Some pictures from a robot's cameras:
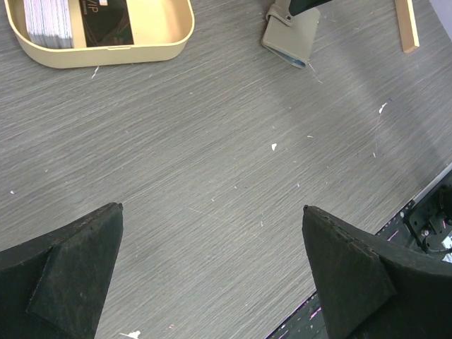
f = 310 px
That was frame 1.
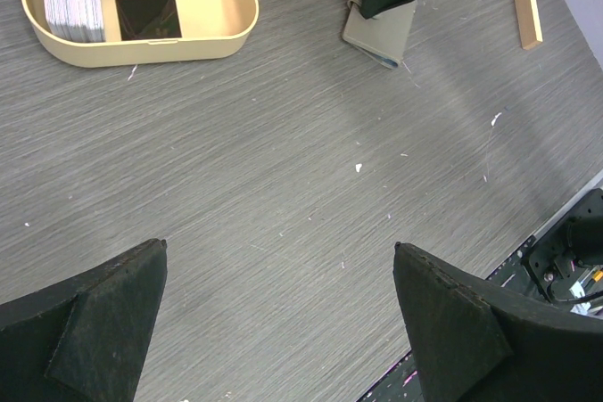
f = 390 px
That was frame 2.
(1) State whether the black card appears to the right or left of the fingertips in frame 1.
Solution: Left
